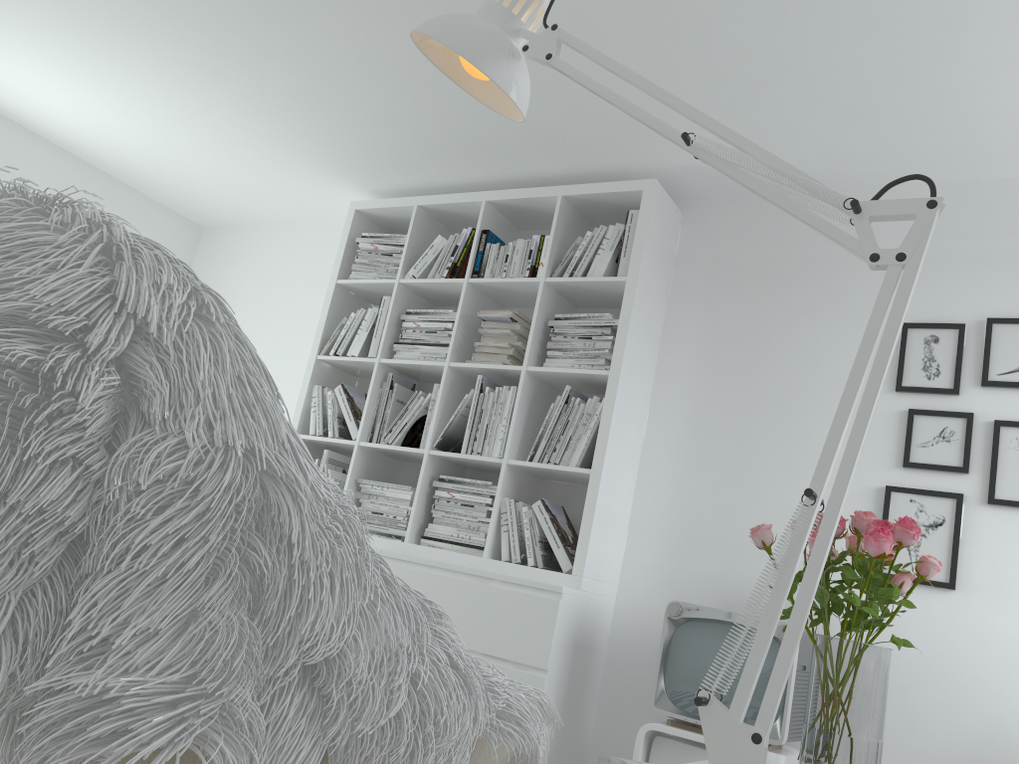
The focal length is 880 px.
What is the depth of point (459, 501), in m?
3.561
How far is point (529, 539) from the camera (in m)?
3.287
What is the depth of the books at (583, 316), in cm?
353.8
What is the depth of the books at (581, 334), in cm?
352.1
